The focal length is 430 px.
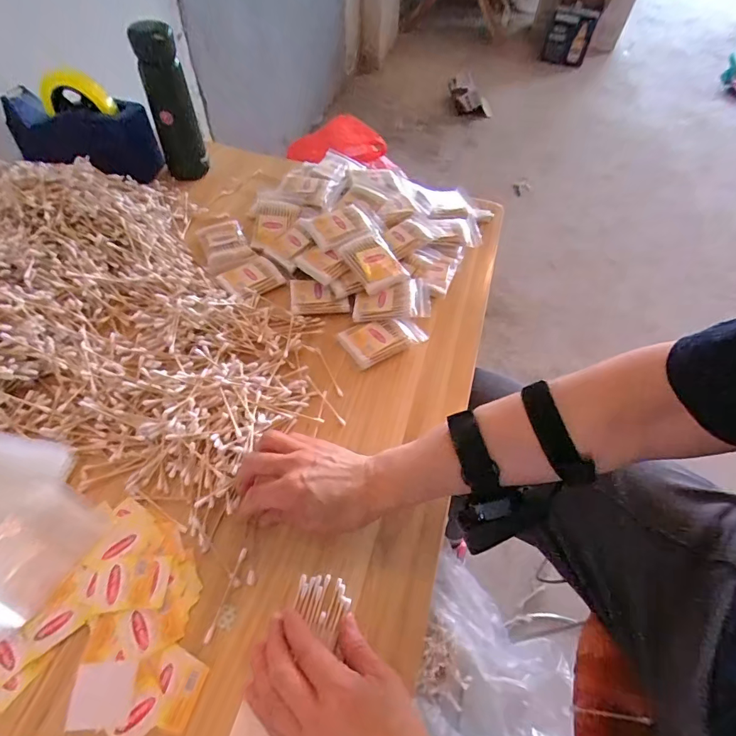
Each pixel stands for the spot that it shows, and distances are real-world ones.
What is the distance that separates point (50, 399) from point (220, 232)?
313 millimetres

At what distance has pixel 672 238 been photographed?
170.9 cm

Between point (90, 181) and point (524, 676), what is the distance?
3.425ft

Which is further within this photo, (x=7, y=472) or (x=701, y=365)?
(x=7, y=472)

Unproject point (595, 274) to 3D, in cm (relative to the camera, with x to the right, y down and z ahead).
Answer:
(81.9, -33.8, 155.4)

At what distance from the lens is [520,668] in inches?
30.38

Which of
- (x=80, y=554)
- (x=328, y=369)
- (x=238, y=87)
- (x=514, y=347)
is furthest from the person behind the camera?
(x=238, y=87)

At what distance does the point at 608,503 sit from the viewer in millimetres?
431

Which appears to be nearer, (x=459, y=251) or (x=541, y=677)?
(x=459, y=251)

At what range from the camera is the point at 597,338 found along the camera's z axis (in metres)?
1.40

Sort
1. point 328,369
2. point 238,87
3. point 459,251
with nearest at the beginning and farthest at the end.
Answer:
point 328,369 → point 459,251 → point 238,87

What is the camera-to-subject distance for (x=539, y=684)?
722 mm

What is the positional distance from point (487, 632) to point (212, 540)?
24.97 inches

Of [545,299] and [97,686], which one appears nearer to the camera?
[97,686]

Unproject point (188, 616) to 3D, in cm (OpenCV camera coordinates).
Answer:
(-15.0, 20.9, 36.2)

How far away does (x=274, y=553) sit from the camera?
0.40m

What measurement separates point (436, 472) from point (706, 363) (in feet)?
0.67

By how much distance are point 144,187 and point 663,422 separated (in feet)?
2.33

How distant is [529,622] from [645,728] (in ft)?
1.80

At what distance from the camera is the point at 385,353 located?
1.762 ft

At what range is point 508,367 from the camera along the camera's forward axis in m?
1.30

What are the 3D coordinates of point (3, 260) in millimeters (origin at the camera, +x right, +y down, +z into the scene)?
(-422, -125, 500)

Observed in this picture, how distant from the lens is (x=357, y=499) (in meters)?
0.36
